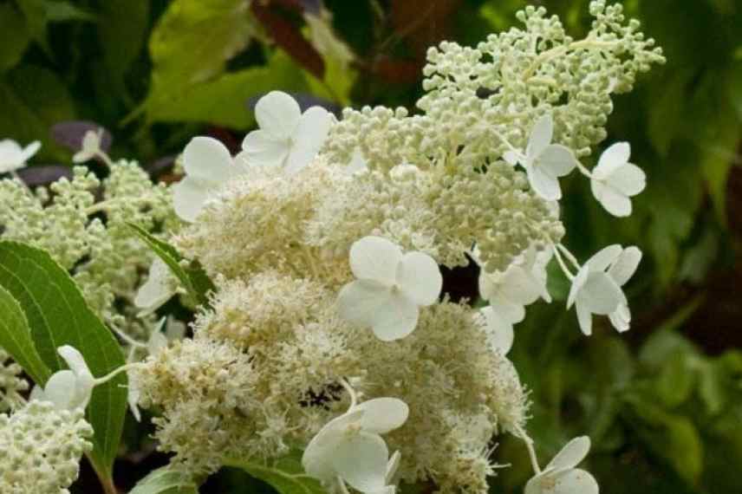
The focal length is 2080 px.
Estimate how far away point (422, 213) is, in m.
0.55
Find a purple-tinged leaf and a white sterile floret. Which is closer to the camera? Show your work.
Purple-tinged leaf: pixel (76, 134), depth ≈ 79.1 cm
White sterile floret: pixel (388, 288), depth ≈ 53.7 cm
Compare the depths: 53.7 < 79.1
Answer: white sterile floret
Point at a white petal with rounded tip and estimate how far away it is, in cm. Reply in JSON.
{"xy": [361, 461], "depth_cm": 53.7}
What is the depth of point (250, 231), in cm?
56.7
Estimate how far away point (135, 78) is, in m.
1.00
